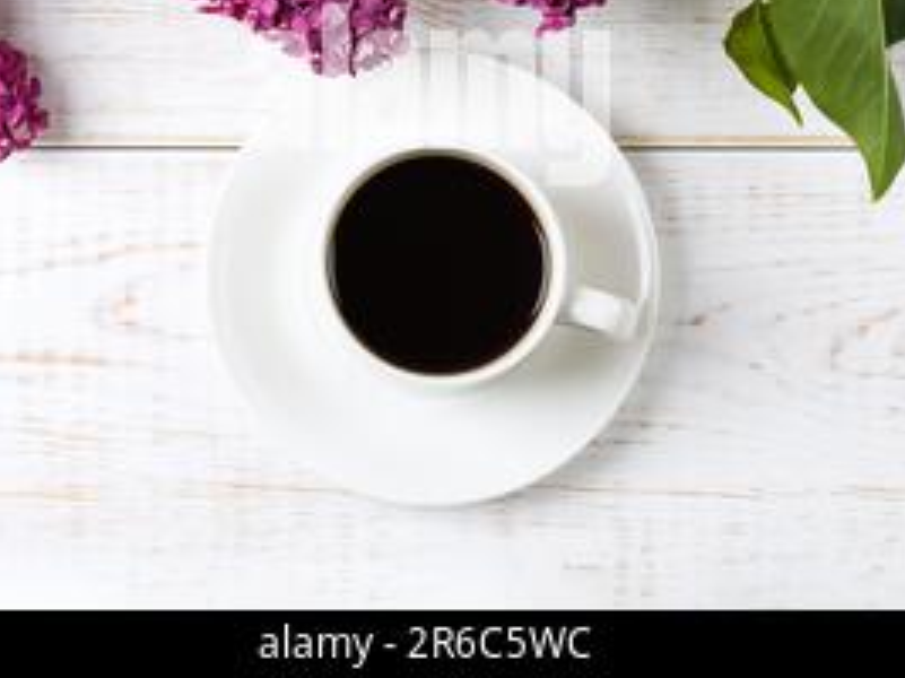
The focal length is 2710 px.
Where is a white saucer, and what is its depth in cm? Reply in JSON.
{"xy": [357, 391], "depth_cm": 91.2}
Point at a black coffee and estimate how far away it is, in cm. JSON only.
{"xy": [438, 266], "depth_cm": 88.9}
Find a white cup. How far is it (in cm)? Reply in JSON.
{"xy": [554, 269], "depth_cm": 88.0}
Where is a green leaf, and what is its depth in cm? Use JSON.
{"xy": [838, 15], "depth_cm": 87.4}
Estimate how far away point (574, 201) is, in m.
0.923
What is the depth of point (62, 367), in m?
0.936
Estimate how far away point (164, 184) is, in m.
0.940
